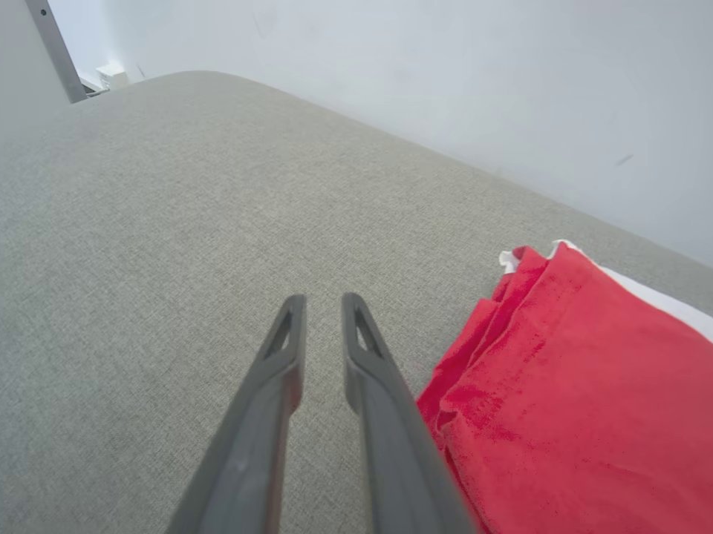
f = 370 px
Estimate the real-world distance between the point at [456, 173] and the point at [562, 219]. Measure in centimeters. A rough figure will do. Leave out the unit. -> 9
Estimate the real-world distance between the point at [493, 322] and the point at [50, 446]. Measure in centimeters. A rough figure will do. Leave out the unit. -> 21
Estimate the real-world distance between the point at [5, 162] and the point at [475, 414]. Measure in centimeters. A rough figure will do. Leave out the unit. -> 44
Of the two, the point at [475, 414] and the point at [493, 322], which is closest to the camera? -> point at [475, 414]
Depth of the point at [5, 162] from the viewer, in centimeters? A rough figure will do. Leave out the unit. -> 32
